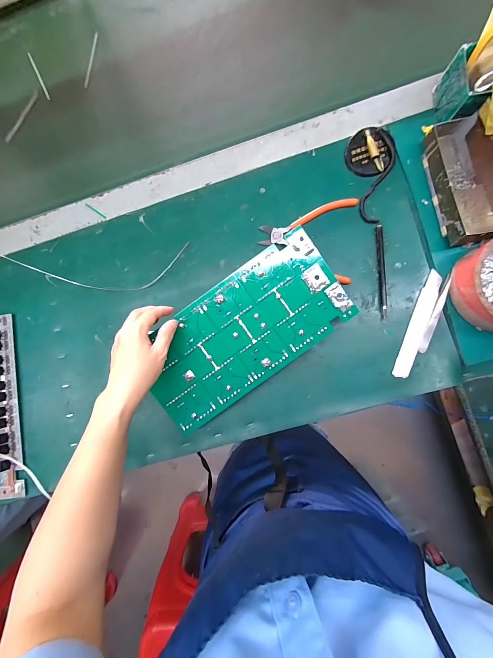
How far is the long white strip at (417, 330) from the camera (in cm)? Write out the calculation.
Opposite edges: (437, 272), (398, 378)
Physical size ≈ 15.9 cm
Size in the image = √((437 - 398)² + (378 - 272)²) = 113 px
Focal length ≈ 280 px
Distance = focal length · physical size / size in the image = 280 · 15.9 / 113 = 39.4 cm
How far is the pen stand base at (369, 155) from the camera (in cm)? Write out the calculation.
Opposite edges: (344, 152), (395, 152)
Physical size ≈ 7.5 cm
Size in the image = 395 - 344 = 51 px
Distance = focal length · physical size / size in the image = 280 · 7.5 / 51 = 41.2 cm
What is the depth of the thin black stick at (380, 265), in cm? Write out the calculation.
Opposite edges: (378, 224), (383, 318)
Physical size ≈ 13.7 cm
Size in the image = √((383 - 378)² + (318 - 224)²) = 94 px
Distance = focal length · physical size / size in the image = 280 · 13.7 / 94 = 40.8 cm
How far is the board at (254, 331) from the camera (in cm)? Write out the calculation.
Opposite edges: (155, 398), (331, 270)
Physical size ≈ 29.0 cm
Size in the image = √((331 - 155)² + (398 - 270)²) = 218 px
Distance = focal length · physical size / size in the image = 280 · 29.0 / 218 = 37.2 cm
